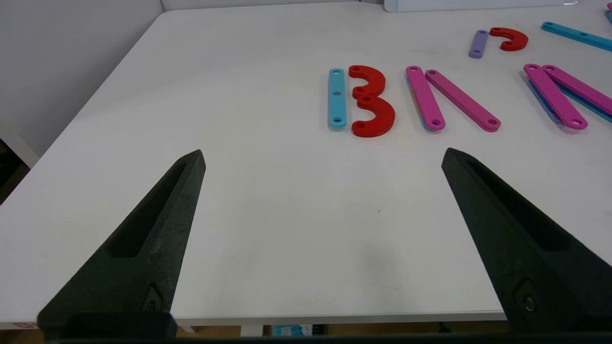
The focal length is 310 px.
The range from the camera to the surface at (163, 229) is 82 mm.
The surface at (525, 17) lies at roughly 500 mm from the camera.
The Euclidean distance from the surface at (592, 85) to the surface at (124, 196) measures 536 mm.
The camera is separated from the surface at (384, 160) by 304 mm.
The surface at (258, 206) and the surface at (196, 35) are 391 mm apart.
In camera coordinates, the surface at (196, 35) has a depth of 526 mm.
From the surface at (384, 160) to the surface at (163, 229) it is 253 mm.
